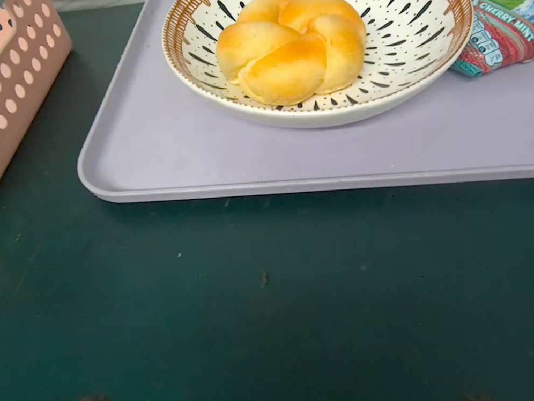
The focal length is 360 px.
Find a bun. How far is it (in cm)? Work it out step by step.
Pixel: (290, 51)
Edges: (216, 52), (364, 46)
Size in pixels = sqrt((364 - 216)^2 + (52 - 46)^2) = 148 px
Physical size ≈ 9.7 cm
Depth = focal length * physical size / size in pixels = 360 * 9.7 / 148 = 23.6 cm
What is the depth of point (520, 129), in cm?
22.2
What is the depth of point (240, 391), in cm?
15.7
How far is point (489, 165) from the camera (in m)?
0.208
